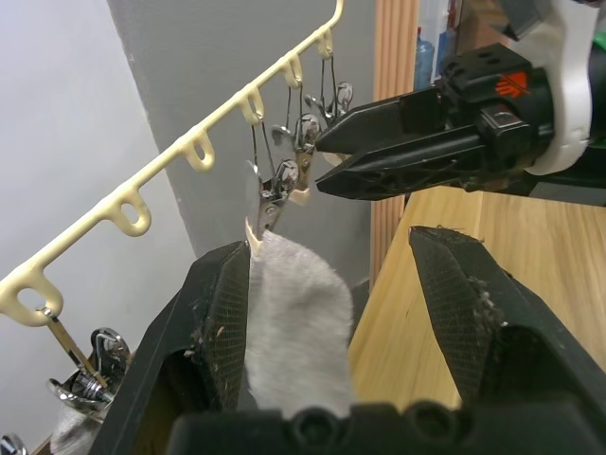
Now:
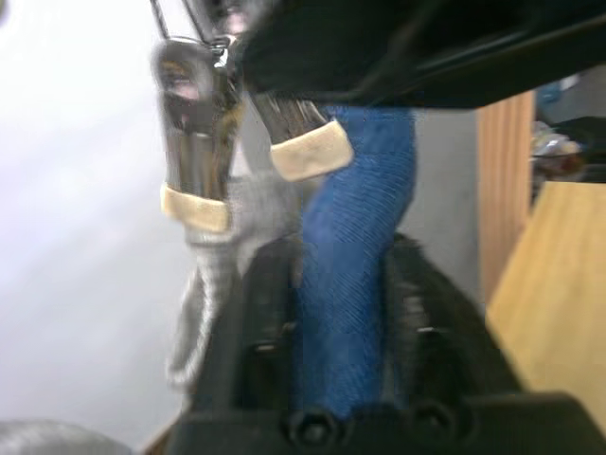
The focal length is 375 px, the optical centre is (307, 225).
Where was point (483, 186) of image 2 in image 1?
hidden
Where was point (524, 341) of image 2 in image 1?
[399, 300]
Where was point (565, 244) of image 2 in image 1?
hidden
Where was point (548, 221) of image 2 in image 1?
[416, 214]
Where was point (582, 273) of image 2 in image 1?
hidden
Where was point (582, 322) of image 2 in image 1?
hidden
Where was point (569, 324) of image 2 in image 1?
hidden
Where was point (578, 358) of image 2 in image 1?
hidden
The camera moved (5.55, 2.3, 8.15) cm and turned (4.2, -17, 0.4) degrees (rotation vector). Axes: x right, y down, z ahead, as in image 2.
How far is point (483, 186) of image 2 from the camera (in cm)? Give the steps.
Match in image 1: hidden, so can't triangulate
Depth by eye ~ 38.2 cm
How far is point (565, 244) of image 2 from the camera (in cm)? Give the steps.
Match in image 1: hidden, so can't triangulate
Depth by eye ~ 33.7 cm
